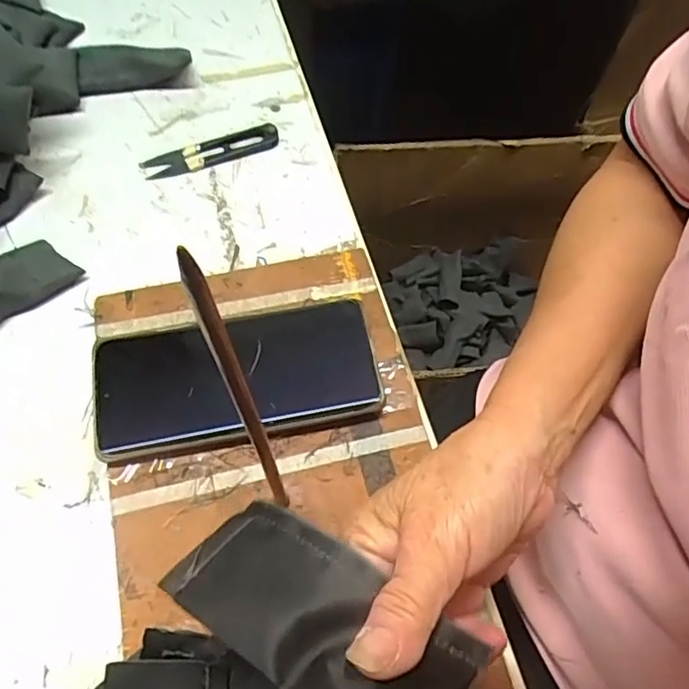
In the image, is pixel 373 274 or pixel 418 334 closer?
pixel 373 274

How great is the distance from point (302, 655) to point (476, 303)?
2.768 feet

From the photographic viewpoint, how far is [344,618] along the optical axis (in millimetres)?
215

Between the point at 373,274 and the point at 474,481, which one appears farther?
the point at 373,274

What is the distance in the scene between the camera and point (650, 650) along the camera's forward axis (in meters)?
0.271

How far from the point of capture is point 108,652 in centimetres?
29.3

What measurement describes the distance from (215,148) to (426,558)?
0.343 meters

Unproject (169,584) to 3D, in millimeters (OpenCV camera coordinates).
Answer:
(-66, 90, 223)

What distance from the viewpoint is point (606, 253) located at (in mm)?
292

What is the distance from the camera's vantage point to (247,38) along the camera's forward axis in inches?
19.60

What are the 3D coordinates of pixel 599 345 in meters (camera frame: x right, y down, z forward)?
(0.119, 0.001, 0.276)

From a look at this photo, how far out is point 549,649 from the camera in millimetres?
323

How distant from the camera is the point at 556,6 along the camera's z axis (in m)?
0.743

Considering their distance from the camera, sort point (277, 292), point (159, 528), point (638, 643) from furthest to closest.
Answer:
point (277, 292) → point (159, 528) → point (638, 643)

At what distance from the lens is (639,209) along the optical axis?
296 mm

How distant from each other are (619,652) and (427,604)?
0.472 feet

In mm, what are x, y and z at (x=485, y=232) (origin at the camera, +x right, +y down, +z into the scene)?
(232, -185, 979)

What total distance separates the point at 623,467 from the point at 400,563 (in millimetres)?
137

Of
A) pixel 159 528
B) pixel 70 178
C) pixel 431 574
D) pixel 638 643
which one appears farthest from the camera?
pixel 70 178

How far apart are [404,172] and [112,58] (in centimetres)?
45.6

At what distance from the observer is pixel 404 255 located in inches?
40.82

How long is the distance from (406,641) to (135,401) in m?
0.202

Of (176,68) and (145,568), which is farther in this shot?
(176,68)
